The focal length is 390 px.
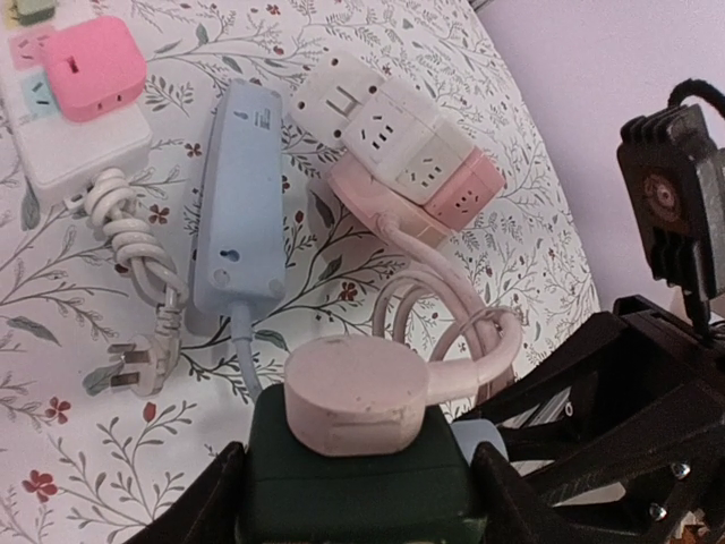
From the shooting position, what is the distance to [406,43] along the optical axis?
1.443 ft

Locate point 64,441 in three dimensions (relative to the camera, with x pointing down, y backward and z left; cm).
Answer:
(9.5, -15.3, 16.0)

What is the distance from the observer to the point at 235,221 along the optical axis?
19.7cm

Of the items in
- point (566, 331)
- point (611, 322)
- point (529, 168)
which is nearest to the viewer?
point (611, 322)

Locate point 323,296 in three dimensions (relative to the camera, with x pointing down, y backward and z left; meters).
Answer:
(0.021, -0.276, 0.025)

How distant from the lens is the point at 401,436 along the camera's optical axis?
0.082 metres

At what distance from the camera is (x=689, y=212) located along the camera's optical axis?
0.079 meters

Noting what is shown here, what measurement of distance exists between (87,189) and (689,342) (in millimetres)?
303

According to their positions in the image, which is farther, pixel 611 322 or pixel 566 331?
pixel 566 331

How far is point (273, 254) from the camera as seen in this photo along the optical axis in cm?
20.2

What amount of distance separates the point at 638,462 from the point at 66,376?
0.253 meters

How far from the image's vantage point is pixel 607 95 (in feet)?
1.801

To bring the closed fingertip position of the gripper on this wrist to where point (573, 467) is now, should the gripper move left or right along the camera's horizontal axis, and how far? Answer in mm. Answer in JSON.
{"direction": "right", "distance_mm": 60}

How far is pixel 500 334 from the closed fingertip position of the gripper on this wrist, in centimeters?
7.2

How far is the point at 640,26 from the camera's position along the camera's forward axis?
461 mm

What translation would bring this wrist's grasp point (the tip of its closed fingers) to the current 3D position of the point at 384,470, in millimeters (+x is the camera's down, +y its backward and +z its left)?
(-7, 14, -5)

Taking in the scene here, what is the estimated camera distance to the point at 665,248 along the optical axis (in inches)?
3.71

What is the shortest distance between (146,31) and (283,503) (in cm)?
32.9

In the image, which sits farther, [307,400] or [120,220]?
[120,220]

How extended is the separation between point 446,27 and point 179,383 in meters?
0.611

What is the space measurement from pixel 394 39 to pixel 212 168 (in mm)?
338

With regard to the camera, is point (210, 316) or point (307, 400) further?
point (210, 316)

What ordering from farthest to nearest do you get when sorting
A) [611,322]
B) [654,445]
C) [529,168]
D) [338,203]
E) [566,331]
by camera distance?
[529,168] → [566,331] → [338,203] → [611,322] → [654,445]

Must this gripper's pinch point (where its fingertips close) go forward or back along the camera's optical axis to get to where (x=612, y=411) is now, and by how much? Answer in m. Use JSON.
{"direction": "forward", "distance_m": 0.033}

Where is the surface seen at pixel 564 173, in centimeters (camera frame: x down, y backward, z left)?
(-17.7, -65.1, -39.2)

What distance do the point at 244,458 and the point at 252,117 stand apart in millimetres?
218

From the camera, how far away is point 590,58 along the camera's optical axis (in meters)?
0.553
